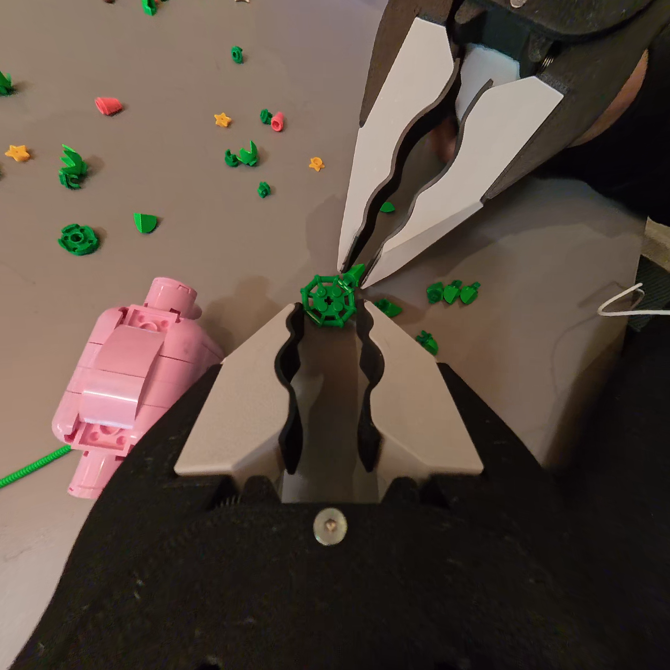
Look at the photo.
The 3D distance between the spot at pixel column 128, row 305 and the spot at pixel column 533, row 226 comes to 26.5 centimeters.
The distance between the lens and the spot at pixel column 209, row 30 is 19.9 centimeters.
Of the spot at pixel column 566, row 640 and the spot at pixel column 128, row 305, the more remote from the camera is the spot at pixel column 128, row 305.
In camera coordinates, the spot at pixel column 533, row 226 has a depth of 20.5 centimeters.
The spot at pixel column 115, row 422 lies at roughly 8.7 centimeters from the camera.
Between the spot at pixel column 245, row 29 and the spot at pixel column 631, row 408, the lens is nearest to the spot at pixel column 631, row 408.
